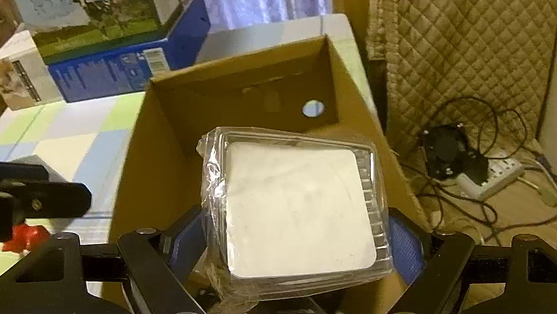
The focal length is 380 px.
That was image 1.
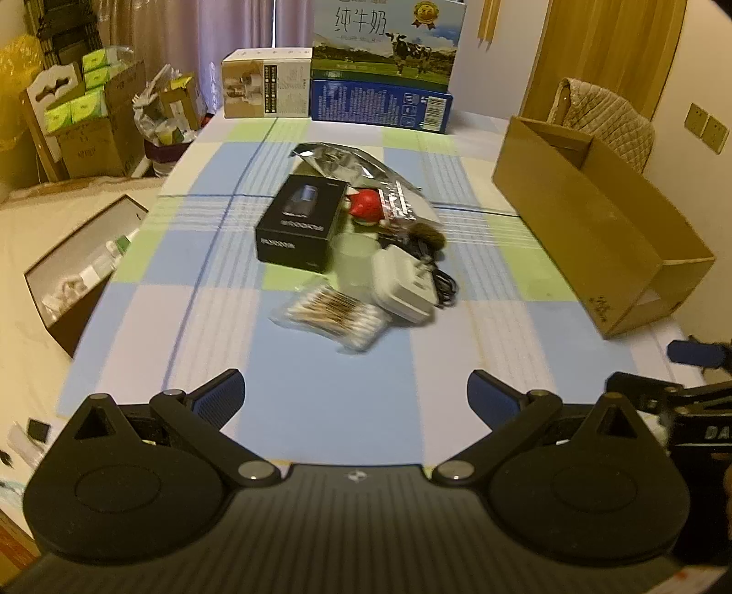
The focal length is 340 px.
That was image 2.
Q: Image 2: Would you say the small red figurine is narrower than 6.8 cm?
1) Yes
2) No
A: 1
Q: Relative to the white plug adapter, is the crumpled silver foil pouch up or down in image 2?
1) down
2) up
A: 2
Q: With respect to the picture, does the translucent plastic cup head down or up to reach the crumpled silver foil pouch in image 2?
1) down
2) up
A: 2
